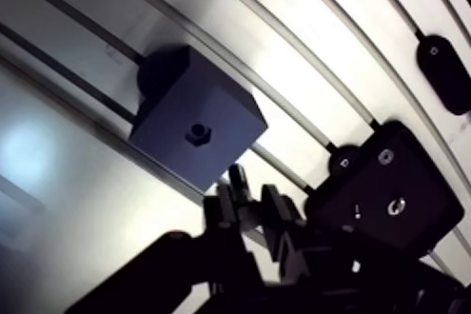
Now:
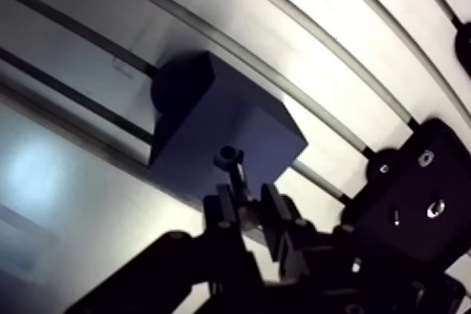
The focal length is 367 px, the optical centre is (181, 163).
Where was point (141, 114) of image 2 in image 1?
[127, 96]
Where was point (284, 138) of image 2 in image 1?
[249, 123]
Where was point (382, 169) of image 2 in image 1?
[342, 163]
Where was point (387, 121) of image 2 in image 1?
[349, 119]
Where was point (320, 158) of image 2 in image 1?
[285, 148]
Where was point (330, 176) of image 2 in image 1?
[294, 166]
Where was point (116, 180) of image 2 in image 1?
[100, 154]
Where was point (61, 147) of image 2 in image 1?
[54, 120]
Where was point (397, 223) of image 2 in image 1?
[357, 216]
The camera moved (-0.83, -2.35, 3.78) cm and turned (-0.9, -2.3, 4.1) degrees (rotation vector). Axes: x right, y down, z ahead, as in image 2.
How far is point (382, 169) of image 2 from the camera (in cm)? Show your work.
Match in image 1: (342, 163)
Lens distortion: too large to triangulate
Depth ≈ 30.1 cm
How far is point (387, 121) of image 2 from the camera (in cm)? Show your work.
Match in image 1: (349, 119)
Lens distortion: too large to triangulate
Depth ≈ 28.8 cm
